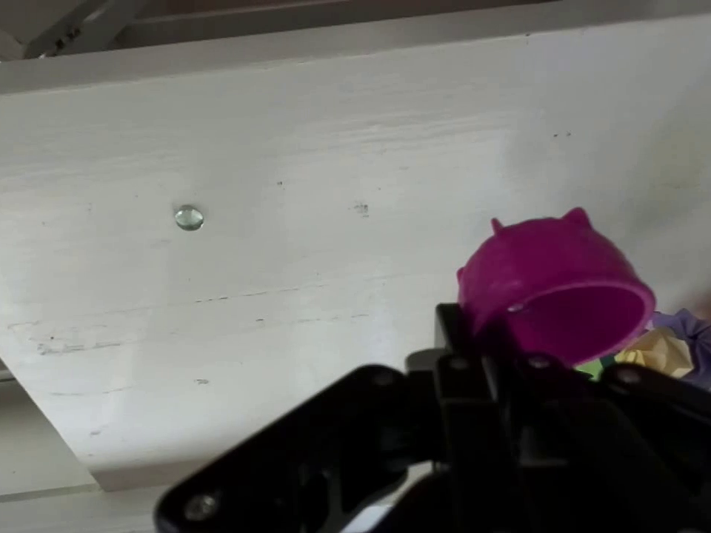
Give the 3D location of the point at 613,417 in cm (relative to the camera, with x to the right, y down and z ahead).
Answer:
(4.7, 2.7, 9.7)

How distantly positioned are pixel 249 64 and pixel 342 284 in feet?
0.613

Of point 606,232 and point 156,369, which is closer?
point 606,232

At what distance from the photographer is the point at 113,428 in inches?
21.32

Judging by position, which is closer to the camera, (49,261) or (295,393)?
(49,261)

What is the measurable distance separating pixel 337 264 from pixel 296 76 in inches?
5.99

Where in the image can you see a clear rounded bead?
(189, 217)

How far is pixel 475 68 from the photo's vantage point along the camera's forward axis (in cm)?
34.1

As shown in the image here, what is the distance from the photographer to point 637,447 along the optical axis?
89 millimetres

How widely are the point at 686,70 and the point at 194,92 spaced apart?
316mm

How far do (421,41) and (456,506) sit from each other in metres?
0.310

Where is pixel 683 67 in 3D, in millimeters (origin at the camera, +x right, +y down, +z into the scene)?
(214, -130, 349)

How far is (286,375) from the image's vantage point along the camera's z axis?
1.681ft

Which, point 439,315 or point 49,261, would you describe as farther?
point 49,261

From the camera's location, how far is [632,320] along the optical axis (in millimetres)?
168

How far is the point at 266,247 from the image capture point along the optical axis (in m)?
0.417

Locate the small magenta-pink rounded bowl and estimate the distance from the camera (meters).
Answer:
(543,266), 0.148 meters

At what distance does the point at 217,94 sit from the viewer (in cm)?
34.0

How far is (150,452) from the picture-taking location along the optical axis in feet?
1.867
